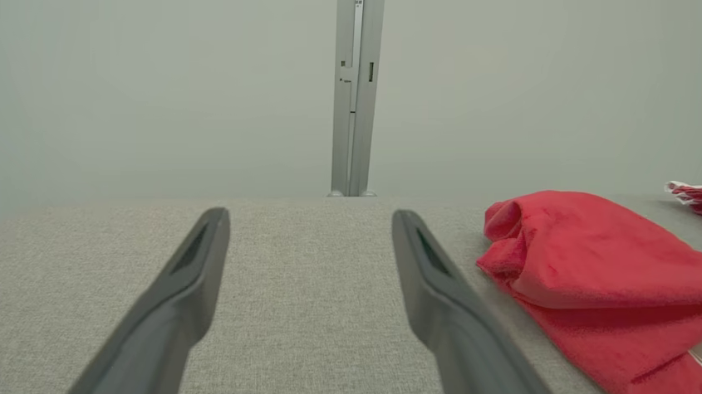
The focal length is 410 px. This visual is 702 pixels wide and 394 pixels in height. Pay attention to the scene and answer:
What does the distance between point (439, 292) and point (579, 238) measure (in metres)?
0.272

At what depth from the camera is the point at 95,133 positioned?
727mm

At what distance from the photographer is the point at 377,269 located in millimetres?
371

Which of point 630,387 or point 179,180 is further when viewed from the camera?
point 179,180

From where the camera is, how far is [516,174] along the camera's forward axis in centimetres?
92.4

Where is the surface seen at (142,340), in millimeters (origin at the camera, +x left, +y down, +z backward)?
(34, 24, -62)

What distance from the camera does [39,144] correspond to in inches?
28.08

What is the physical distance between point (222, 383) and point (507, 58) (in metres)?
0.778

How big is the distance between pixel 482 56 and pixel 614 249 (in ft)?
1.892

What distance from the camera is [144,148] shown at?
755mm

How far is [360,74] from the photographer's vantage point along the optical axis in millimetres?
777

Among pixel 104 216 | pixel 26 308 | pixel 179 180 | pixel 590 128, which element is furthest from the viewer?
pixel 590 128

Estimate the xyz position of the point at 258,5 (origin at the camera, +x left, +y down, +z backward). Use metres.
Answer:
(0.160, -0.337, -0.695)

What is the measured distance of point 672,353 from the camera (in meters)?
0.265

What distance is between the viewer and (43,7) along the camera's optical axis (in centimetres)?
62.4

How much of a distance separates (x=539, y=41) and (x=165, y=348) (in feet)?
2.939

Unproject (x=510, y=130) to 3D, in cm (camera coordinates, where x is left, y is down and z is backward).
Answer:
(-32.2, -13.6, -87.7)

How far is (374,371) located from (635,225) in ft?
0.758

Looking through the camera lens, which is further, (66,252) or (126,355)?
(66,252)

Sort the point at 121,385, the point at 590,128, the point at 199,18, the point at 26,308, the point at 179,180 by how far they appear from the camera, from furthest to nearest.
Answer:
the point at 590,128 → the point at 179,180 → the point at 199,18 → the point at 26,308 → the point at 121,385

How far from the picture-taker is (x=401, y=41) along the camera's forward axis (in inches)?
30.05

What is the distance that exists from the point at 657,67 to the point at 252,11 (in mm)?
802

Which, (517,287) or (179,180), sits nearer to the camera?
(517,287)
